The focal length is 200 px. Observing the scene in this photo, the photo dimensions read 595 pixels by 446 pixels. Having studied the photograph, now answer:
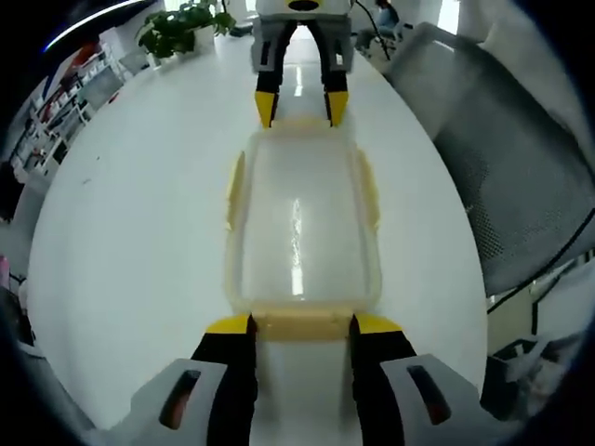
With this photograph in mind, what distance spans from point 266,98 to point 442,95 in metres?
0.28

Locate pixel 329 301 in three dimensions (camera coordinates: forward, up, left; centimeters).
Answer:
(12.8, -5.4, -1.9)

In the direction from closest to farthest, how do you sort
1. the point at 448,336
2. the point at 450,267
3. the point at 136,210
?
the point at 448,336
the point at 450,267
the point at 136,210

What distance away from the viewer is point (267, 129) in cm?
20.4

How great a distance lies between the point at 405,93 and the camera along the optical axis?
0.28 metres

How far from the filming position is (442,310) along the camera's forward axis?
121 mm

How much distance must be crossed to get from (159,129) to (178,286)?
262 millimetres

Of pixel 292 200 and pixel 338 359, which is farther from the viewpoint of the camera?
pixel 292 200

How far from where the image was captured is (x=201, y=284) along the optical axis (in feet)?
0.44

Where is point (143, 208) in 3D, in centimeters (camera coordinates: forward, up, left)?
(16.7, 1.7, 17.7)

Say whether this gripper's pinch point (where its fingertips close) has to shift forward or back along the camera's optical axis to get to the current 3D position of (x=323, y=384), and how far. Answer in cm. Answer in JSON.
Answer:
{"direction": "back", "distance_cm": 2.0}

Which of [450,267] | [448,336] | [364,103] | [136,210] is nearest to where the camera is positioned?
[448,336]

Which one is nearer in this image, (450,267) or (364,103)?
(450,267)

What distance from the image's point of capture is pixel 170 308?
4.94 inches

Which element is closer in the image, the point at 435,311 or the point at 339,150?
the point at 435,311

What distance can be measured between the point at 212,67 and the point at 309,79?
301 mm

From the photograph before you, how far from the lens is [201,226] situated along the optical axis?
0.16m

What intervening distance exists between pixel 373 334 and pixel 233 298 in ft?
0.33

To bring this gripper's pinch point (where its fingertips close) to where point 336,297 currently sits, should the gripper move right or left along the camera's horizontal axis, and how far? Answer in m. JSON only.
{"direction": "right", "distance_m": 0.026}

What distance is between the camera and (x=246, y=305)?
5.07 inches

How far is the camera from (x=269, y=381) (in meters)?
0.10

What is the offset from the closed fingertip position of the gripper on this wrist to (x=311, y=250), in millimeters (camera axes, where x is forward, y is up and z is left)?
(21, 31, -9)

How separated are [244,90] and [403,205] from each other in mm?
292

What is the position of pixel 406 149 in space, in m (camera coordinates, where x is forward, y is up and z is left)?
(0.195, 0.087, -0.121)

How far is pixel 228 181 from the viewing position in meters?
0.18

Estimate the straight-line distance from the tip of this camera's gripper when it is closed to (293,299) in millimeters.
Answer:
7

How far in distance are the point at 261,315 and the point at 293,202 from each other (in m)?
0.09
